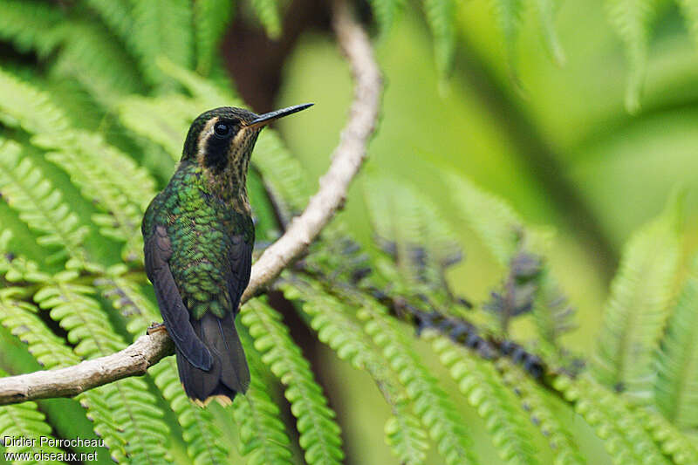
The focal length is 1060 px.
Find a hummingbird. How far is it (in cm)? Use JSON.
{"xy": [207, 250], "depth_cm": 26.1}
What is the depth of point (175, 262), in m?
0.26
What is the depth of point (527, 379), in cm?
34.3
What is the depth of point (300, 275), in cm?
34.9
